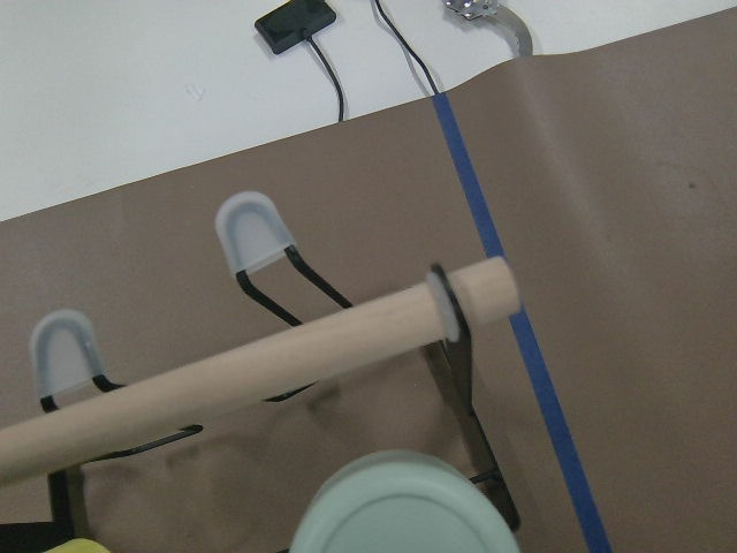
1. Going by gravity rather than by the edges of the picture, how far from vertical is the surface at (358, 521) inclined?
79 degrees
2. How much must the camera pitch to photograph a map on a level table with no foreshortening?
24 degrees
